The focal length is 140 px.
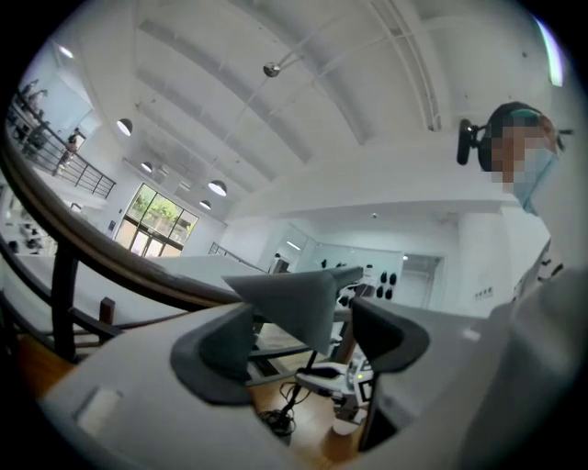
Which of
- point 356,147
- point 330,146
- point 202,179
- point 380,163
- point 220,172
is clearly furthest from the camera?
point 202,179

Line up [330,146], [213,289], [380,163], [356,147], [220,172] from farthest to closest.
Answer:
[220,172], [330,146], [356,147], [380,163], [213,289]

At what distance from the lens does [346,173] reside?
2024 millimetres

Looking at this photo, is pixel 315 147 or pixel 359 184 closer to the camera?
pixel 359 184

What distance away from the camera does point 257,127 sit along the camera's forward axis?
2.688m

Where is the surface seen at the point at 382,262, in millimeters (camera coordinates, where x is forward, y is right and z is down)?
(2942, 1940, 687)

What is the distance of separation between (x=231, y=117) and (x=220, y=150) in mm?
1199

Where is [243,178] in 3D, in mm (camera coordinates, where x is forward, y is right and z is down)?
(4442, -1933, -1921)

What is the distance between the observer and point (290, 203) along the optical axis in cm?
270.5

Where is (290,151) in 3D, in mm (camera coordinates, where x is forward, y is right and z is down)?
(3085, -217, -1994)

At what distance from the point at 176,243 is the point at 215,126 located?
16.962 feet

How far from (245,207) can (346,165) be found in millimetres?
3699

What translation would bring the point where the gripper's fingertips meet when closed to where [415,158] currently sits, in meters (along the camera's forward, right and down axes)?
(1.179, 1.420, -0.986)

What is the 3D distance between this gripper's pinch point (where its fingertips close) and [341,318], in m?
0.968

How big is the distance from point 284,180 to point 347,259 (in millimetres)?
2704

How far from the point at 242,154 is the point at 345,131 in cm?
279.6

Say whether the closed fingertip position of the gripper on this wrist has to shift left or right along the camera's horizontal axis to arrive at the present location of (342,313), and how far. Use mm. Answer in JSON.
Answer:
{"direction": "right", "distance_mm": 283}

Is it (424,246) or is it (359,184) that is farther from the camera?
(424,246)

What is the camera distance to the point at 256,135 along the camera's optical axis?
9.538ft

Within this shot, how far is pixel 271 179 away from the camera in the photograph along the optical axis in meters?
4.050

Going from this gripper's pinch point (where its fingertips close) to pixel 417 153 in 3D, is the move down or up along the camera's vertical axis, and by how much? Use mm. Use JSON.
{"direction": "up", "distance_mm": 1069}

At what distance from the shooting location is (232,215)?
5477 mm

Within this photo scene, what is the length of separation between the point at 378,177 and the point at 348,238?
235.1 cm

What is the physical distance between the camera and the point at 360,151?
2.058 m

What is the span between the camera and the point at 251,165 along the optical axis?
3.714m

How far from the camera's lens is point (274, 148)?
3.148 m

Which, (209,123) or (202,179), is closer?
(209,123)
